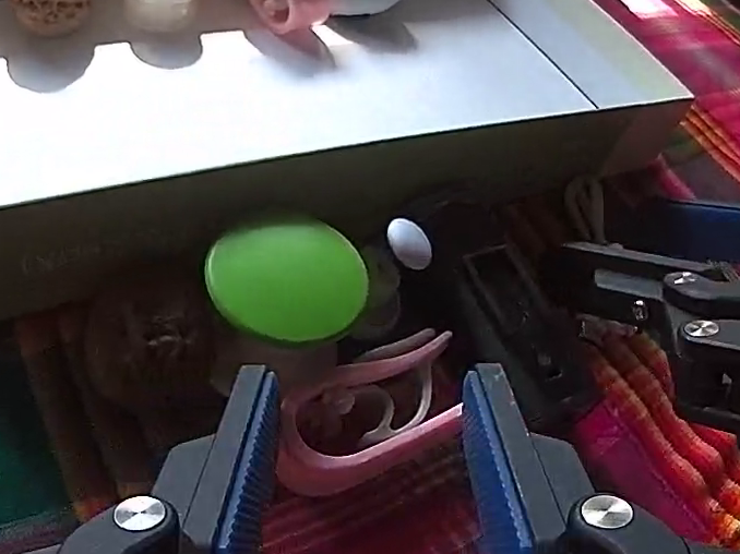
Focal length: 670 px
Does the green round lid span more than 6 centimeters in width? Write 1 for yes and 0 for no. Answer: 0
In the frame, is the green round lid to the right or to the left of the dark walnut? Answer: right
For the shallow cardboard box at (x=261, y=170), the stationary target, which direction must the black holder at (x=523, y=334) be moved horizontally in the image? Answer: left
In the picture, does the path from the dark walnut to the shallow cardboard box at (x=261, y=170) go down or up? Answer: up
